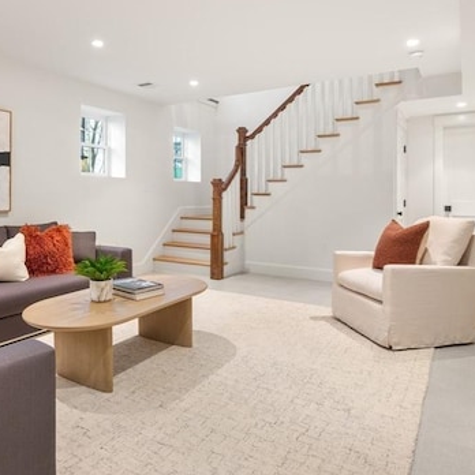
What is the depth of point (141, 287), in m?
2.729
